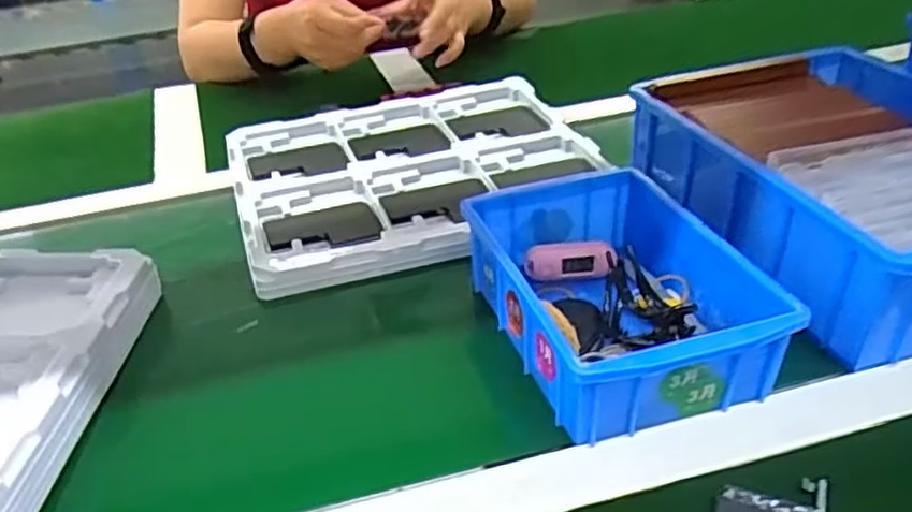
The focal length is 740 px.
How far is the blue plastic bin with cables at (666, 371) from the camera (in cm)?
46.7
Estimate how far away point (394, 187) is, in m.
0.657
